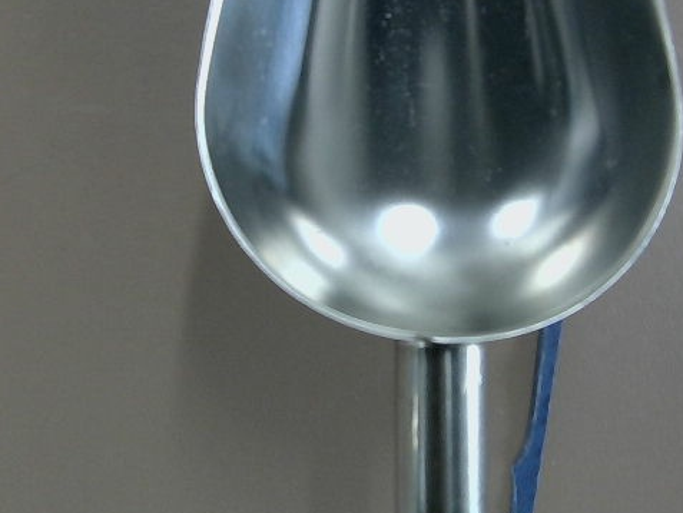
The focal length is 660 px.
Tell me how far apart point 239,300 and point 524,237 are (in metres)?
0.117

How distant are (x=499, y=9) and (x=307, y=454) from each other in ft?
0.504

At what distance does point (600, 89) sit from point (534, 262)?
42 millimetres

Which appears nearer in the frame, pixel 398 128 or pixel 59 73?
pixel 398 128

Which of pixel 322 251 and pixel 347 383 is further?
pixel 347 383

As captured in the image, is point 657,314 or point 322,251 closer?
point 322,251

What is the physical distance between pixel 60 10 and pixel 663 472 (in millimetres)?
255

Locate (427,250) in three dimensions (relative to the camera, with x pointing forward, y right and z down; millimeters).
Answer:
(133, 17, -1)

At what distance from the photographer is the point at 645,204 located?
0.131 meters

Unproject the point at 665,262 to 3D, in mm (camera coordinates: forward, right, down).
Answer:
(217, 109, 2)

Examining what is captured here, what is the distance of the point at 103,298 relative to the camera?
22.7 centimetres

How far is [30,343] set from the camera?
0.752 ft

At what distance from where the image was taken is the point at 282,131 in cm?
13.6

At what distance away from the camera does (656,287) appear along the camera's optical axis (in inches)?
8.56

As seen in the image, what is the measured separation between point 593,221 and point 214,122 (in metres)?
0.078

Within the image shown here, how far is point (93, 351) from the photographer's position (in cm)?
22.8

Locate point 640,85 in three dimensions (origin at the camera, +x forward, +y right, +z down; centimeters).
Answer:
(13.9, 6.5, -3.7)

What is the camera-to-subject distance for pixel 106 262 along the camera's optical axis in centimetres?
22.7

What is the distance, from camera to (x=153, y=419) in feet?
0.749

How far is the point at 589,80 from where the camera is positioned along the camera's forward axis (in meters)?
0.140

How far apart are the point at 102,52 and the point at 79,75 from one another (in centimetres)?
1.1

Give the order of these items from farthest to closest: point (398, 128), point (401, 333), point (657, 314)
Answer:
point (657, 314), point (398, 128), point (401, 333)

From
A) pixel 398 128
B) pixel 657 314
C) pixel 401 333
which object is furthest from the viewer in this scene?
pixel 657 314
